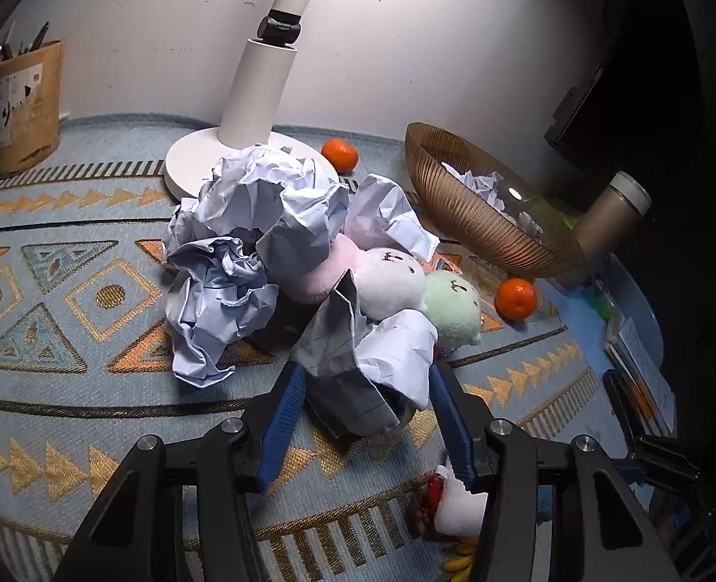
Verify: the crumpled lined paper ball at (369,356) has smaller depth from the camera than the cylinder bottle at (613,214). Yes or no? Yes.
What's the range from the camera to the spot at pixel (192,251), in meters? Along the camera's viewing axis, the spot at pixel (192,251) is 0.111 meters out.
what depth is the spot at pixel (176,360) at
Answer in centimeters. In this image, the depth of the spot at pixel (176,360) is roughly 10.2 centimeters.
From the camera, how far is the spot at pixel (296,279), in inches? The spot at pixel (296,279) appears at a camera distance of 4.9 inches.
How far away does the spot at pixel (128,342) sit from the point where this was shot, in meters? From the viewpoint of this photo, the spot at pixel (128,342) is 0.116 meters away.
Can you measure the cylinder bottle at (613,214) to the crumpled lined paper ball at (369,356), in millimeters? The vector from the cylinder bottle at (613,214) to the crumpled lined paper ball at (369,356) has a length of 401 millimeters.
